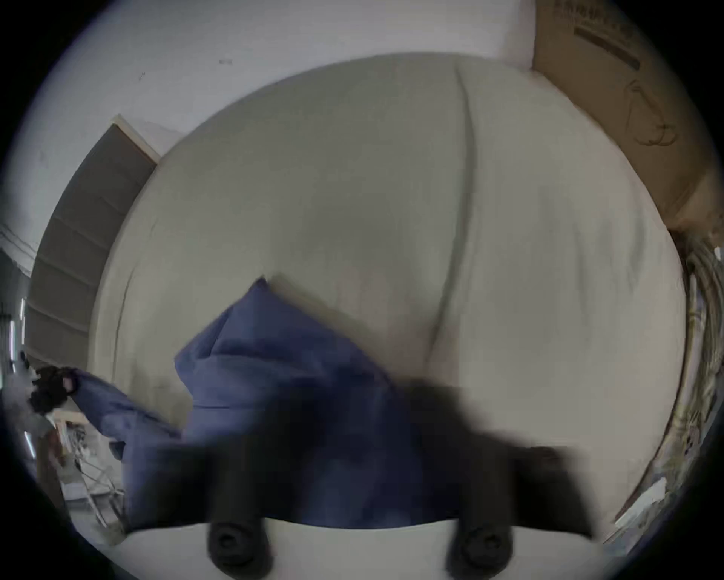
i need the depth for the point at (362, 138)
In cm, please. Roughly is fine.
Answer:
Looks like 16 centimeters.
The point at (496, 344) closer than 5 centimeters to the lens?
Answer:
no
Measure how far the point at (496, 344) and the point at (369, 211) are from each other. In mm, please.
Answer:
I'd say 110 millimeters.
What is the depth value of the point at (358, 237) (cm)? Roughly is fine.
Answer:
Roughly 13 centimeters.
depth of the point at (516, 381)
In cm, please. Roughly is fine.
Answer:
Around 9 centimeters.
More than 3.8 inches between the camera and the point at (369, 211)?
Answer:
yes
